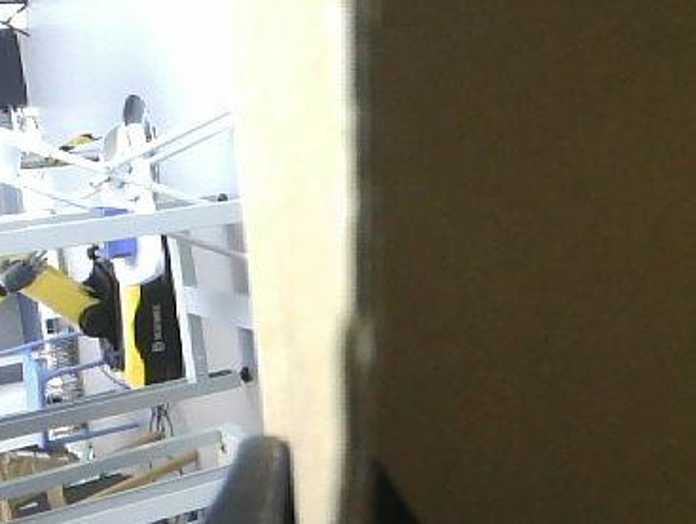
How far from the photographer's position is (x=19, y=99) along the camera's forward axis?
415.4cm

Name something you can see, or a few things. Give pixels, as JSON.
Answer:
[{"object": "brown box", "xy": [611, 223]}]

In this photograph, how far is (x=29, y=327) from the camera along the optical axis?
12.399 feet

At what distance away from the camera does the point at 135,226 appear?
1.647 m

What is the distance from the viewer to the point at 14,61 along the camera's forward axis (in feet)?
13.572

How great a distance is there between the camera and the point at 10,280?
292.7 cm
